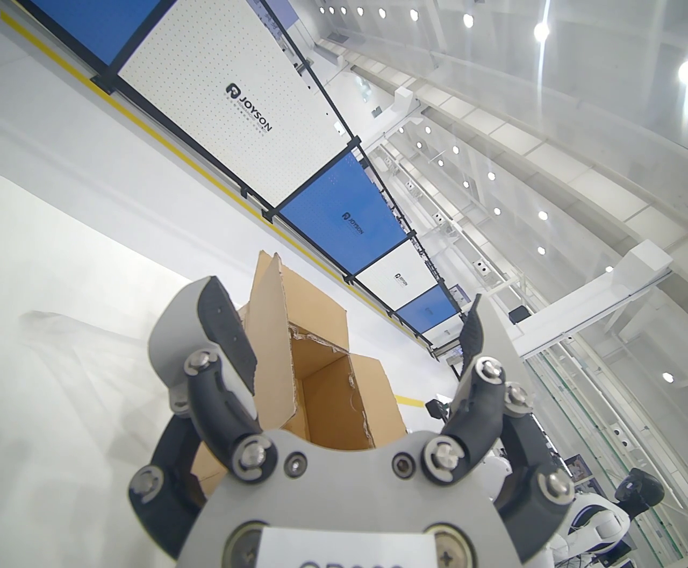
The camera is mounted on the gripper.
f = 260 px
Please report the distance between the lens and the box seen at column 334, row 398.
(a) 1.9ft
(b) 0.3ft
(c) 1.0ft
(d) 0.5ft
a
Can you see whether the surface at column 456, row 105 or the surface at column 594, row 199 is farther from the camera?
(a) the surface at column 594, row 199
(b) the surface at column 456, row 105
b
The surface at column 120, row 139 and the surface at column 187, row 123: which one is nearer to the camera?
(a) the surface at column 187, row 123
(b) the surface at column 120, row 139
b
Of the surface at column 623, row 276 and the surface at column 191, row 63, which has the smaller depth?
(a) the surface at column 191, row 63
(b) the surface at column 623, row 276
a
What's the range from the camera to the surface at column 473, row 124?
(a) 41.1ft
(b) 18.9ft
b
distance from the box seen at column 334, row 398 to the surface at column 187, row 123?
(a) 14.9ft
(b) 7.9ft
b
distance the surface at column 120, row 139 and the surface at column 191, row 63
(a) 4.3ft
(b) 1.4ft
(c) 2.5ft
c
